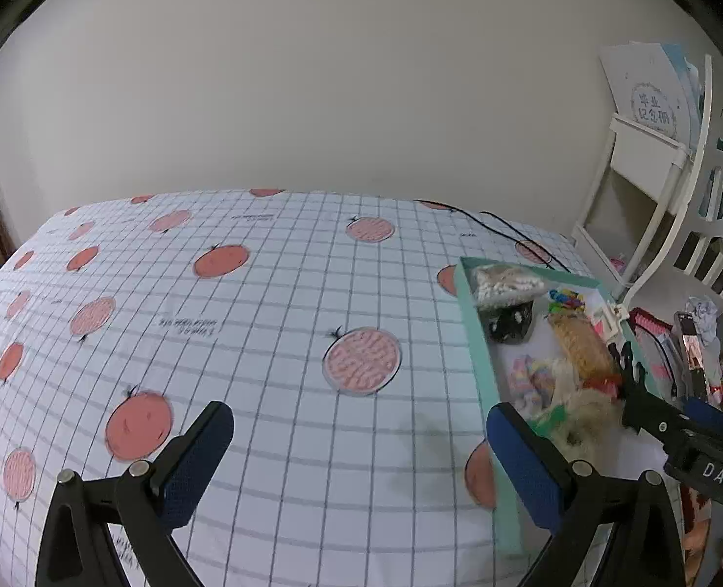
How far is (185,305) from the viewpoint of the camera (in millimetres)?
278

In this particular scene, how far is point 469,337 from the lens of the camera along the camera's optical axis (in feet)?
0.89

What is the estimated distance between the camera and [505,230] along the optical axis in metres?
0.45

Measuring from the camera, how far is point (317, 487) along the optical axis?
166 mm

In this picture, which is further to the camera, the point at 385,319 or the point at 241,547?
the point at 385,319

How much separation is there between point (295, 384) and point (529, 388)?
0.18 meters

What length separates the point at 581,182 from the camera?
0.48 m

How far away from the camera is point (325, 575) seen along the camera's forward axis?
12.1 cm

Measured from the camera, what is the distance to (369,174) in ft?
1.76

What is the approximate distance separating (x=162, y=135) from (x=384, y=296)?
57.4cm

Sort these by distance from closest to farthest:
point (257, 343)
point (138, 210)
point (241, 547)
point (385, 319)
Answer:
point (241, 547), point (257, 343), point (385, 319), point (138, 210)

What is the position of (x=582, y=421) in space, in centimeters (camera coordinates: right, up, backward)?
(16.9, -9.3, -16.7)

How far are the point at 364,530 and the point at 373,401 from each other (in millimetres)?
99

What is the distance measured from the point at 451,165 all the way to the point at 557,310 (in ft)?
1.13

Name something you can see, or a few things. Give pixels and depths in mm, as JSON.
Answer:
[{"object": "tablecloth", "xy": [262, 325], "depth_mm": 268}, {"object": "box", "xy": [477, 354], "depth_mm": 243}]

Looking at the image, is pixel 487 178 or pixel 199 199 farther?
pixel 487 178

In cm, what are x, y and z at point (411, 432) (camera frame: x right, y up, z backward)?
(3.7, -10.1, -20.2)

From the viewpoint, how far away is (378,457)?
18.6cm
